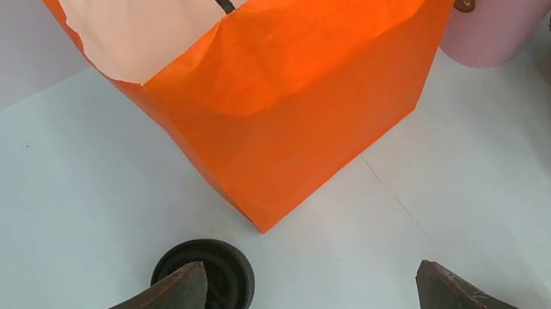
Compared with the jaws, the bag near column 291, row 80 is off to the left.
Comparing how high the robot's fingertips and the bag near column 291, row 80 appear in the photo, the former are lower.
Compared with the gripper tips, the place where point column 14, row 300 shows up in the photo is lower.
